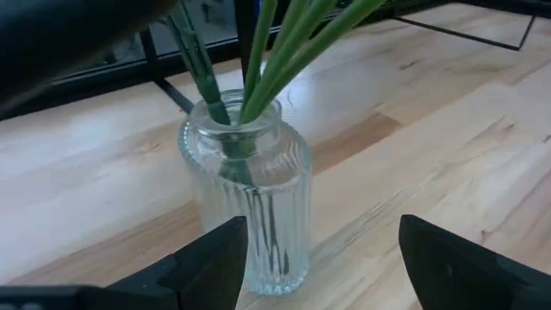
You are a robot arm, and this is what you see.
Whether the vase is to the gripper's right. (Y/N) N
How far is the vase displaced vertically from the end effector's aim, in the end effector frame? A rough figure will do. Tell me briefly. Should be 2 cm up.
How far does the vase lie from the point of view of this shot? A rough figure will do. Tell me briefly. I'd say 12 cm.
